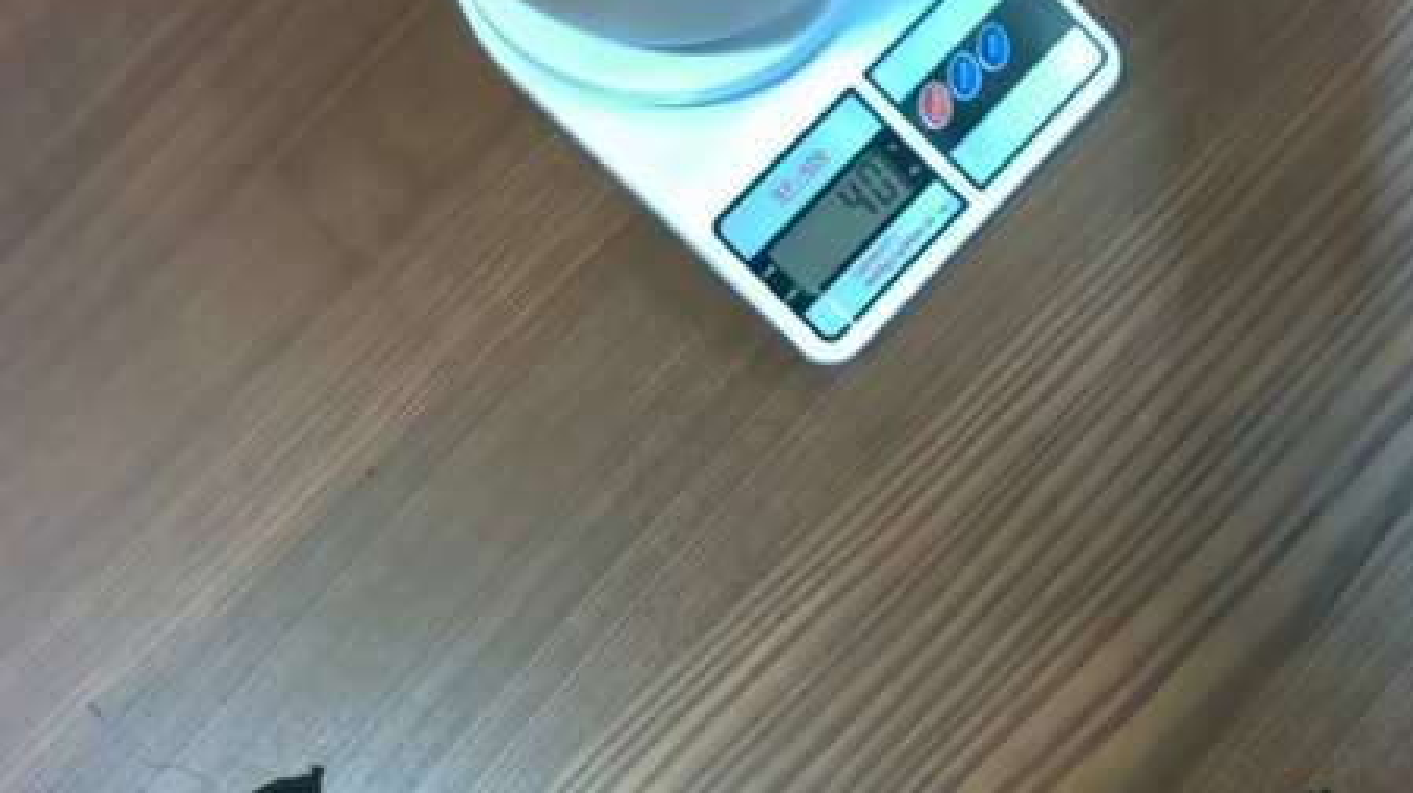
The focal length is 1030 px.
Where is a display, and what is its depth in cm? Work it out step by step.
Position in the image: (863, 199)
Edge pixels: (791, 274), (894, 167)
Apparent span = √((894 - 791)² + (274 - 167)²) = 149 px
Real span ≈ 4.8 cm
Distance from the camera = focal length × real span / apparent span = 1030 × 4.8 / 149 = 33.2 cm
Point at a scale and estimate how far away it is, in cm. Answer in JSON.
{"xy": [826, 143], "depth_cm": 32.8}
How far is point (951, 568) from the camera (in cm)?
33.5
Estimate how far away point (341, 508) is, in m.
0.332
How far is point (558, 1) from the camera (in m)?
0.265
